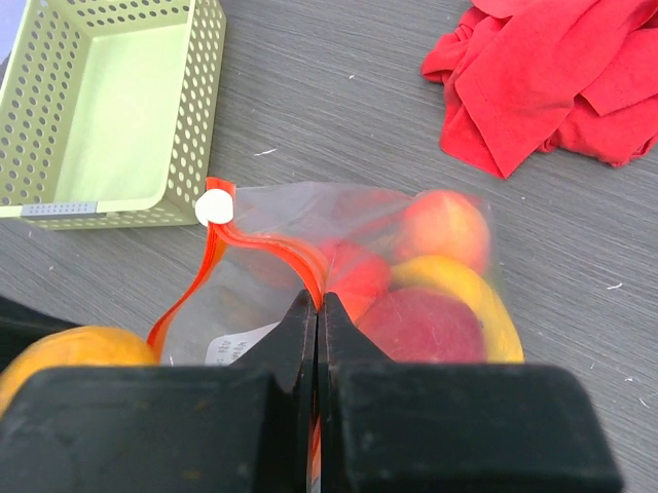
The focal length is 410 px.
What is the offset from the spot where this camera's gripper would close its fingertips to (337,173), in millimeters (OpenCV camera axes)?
(16, -96, 254)

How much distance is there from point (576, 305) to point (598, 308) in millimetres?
17

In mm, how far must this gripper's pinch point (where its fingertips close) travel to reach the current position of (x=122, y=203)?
263

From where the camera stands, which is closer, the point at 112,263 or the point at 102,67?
the point at 112,263

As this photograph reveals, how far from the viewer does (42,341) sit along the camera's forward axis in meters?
0.149

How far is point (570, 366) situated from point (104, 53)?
2.031 ft

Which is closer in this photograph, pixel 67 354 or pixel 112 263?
pixel 67 354

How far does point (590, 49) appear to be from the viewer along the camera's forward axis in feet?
0.961

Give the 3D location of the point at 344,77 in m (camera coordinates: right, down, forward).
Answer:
(0.023, -0.187, 0.433)

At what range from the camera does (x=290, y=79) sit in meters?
0.446

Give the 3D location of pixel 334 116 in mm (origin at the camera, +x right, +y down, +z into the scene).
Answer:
(12, -141, 422)

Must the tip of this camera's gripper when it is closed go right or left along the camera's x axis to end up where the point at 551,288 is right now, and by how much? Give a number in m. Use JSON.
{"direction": "right", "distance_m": 0.193}

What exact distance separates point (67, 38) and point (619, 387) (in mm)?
678

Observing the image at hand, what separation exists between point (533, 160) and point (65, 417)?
409 millimetres

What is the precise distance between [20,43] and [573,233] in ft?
1.915

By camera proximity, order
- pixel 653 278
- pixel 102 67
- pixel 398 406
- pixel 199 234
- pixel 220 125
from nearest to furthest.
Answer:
pixel 398 406 → pixel 653 278 → pixel 199 234 → pixel 220 125 → pixel 102 67

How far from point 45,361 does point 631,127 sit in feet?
1.331

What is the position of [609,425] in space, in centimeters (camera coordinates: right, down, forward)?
(21.6, 13.2, 30.2)

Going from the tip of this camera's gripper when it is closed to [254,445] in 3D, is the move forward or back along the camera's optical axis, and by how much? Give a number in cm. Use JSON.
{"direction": "back", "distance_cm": 11.4}

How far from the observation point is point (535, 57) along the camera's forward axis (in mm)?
302

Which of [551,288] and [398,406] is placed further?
[551,288]

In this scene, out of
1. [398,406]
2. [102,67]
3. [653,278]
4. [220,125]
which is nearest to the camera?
[398,406]

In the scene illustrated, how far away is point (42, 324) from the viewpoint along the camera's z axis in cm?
15.6

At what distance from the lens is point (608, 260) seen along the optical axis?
1.092 feet

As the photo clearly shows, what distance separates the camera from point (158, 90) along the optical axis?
47.6cm

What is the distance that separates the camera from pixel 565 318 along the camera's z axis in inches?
12.90

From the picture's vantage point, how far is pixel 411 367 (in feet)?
0.114
